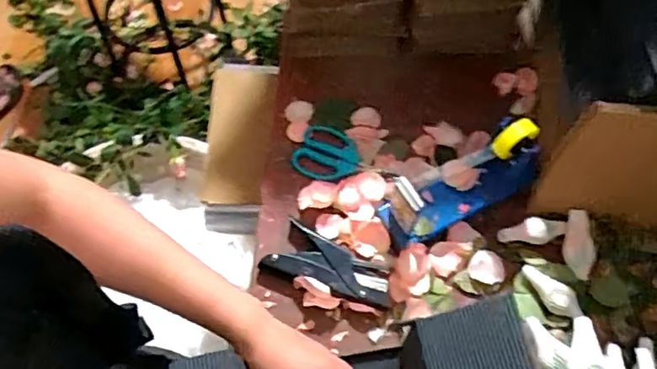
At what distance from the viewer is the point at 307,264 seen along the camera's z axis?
0.669 meters

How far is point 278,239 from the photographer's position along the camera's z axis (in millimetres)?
714

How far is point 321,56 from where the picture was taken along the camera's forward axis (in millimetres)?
835

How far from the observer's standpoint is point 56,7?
1.942 m

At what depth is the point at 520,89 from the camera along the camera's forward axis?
81.7 cm

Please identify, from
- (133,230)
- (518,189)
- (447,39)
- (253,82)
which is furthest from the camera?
(253,82)

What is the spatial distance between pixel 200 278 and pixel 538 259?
418mm

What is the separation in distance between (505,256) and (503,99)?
0.828 ft

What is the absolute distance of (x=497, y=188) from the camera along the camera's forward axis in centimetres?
69.8

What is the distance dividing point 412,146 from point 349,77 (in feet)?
0.494

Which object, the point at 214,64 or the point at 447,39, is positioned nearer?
the point at 447,39

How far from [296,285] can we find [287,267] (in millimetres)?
23

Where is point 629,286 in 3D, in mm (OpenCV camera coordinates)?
(354, 120, 665)

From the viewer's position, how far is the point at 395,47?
82.3 cm

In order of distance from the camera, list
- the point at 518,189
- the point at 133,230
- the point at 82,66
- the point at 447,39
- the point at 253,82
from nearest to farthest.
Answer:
the point at 133,230 < the point at 518,189 < the point at 447,39 < the point at 253,82 < the point at 82,66

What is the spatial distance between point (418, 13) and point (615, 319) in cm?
46.4

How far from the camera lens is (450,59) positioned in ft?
2.721

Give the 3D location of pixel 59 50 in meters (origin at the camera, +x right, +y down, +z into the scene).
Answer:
(-0.879, -0.436, 1.847)

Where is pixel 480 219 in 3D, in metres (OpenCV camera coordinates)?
(0.196, 0.045, 0.727)

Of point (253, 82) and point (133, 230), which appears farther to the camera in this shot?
point (253, 82)

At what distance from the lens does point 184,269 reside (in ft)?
1.646

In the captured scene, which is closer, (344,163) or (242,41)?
(344,163)

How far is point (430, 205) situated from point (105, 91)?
135.8 cm
